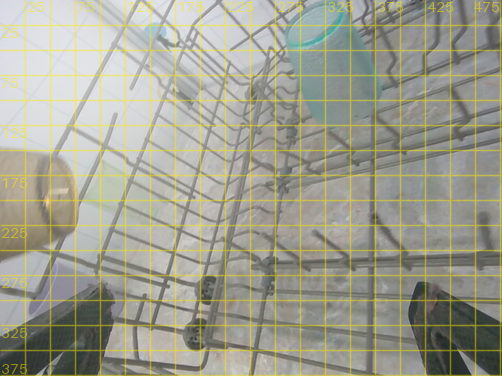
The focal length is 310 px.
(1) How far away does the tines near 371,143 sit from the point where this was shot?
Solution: 34.3cm
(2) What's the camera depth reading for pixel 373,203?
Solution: 30.9cm
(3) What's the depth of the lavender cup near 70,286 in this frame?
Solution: 49.6cm
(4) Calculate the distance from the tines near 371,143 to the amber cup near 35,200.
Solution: 31.3cm
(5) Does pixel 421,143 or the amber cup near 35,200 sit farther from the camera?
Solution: Pixel 421,143
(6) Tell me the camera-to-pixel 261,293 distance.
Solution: 35.4cm
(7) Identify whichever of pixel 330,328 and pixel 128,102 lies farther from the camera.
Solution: Pixel 128,102
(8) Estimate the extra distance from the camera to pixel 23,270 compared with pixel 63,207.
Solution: 43.3cm
